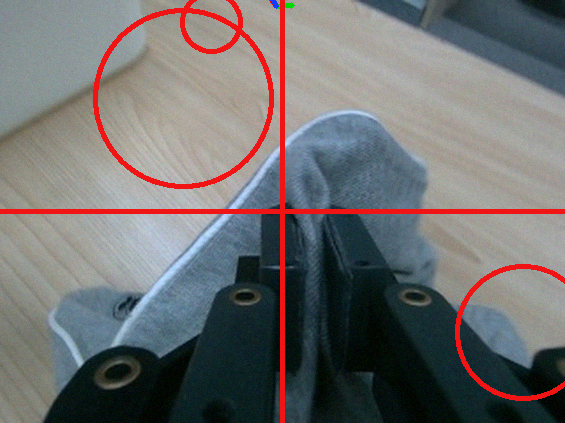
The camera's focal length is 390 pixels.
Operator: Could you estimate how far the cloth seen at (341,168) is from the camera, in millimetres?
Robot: About 116 millimeters
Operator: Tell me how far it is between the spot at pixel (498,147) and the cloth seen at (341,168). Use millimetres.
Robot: About 218 millimeters
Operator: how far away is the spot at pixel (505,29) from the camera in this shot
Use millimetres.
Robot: About 1426 millimeters
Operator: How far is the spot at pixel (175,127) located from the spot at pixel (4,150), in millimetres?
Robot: About 115 millimeters
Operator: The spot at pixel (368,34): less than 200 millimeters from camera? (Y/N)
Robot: N
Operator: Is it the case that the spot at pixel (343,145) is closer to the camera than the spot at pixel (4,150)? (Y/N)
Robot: Y
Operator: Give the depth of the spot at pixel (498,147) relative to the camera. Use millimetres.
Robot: About 281 millimeters
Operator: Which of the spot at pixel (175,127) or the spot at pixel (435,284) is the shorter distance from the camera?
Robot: The spot at pixel (435,284)
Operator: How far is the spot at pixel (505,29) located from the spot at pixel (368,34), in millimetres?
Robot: About 1408 millimeters
